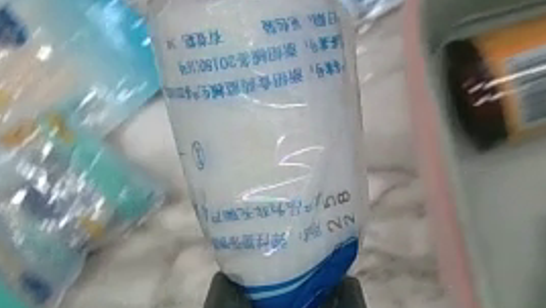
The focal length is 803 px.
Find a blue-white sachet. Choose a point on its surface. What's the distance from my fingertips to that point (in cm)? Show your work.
Where the fingertips would meet: at (299, 298), depth ≈ 14.9 cm
Blue-white sachet: at (261, 135), depth ≈ 12.7 cm
Forward = object depth - fingertip depth = 12.7 - 14.9 = -2.2 cm
Right of the fingertips ≈ -0.5 cm
Down from the fingertips ≈ -2.9 cm
Straight-line distance = sqrt(forward^2 + right^2 + down^2) = sqrt((-2.2)^2 + (-0.5)^2 + (-2.9)^2) = 3.7 cm
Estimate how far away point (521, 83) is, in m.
0.287
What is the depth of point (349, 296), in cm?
13.0
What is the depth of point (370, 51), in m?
0.347
